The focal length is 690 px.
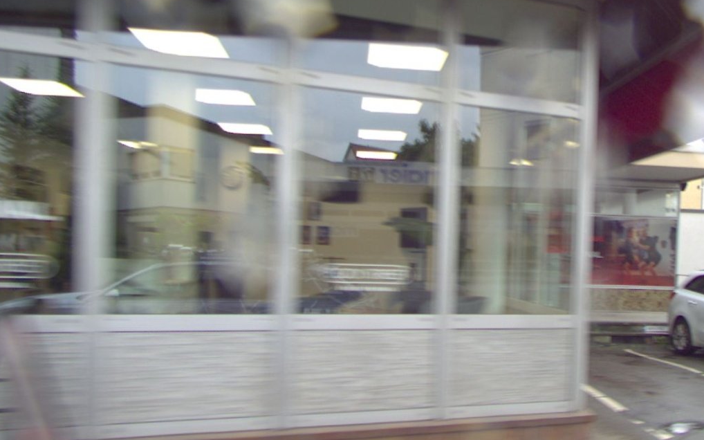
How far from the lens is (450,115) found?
4.70 meters

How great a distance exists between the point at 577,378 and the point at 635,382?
69cm

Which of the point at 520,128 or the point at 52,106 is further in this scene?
the point at 52,106

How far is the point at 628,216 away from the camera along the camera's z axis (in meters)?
15.3

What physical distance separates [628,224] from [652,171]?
4.28ft

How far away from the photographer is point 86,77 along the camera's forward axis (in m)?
4.11

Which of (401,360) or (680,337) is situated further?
(680,337)

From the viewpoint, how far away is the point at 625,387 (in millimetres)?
7634

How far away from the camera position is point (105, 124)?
4.16 m

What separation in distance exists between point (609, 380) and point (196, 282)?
502 centimetres

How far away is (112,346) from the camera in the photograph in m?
4.09

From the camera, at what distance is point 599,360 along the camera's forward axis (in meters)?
9.82

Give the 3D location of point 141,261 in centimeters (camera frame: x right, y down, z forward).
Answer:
(-182, 37, 623)

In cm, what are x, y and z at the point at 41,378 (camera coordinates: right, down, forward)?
(-160, 81, 373)

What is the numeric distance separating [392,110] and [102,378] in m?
2.34

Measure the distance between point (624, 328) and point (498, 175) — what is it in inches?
294

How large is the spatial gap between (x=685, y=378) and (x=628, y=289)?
7.01 meters

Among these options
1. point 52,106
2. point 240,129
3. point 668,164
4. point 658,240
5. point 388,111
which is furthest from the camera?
point 658,240

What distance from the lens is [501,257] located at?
668 centimetres

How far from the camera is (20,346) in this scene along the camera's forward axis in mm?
3839

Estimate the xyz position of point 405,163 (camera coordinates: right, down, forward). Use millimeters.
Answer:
(1032, -998, 12835)

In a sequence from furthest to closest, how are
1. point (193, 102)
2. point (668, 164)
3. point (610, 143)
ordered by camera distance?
point (668, 164) → point (610, 143) → point (193, 102)

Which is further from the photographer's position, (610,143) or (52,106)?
(52,106)
